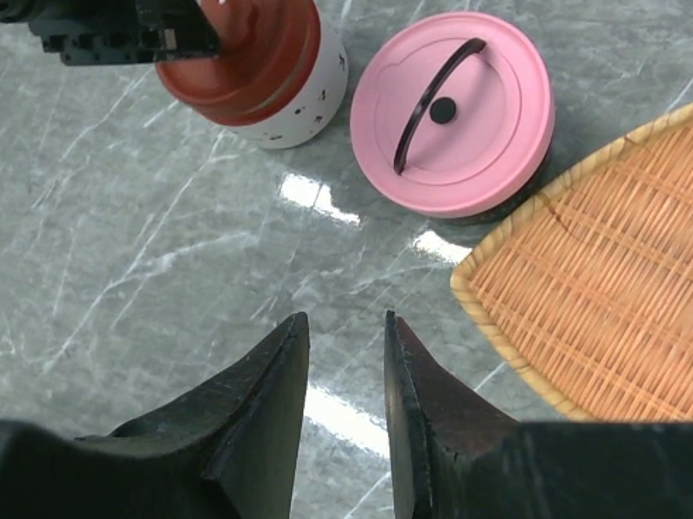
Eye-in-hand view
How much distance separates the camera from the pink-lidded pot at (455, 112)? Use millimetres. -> 323 mm.
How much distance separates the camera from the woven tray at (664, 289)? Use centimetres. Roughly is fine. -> 33 cm.
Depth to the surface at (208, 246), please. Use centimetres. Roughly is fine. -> 47 cm.
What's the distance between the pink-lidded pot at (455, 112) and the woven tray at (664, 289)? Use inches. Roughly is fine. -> 7 in.
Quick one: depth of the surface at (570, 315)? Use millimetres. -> 346 mm.
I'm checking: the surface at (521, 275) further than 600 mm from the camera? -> No.
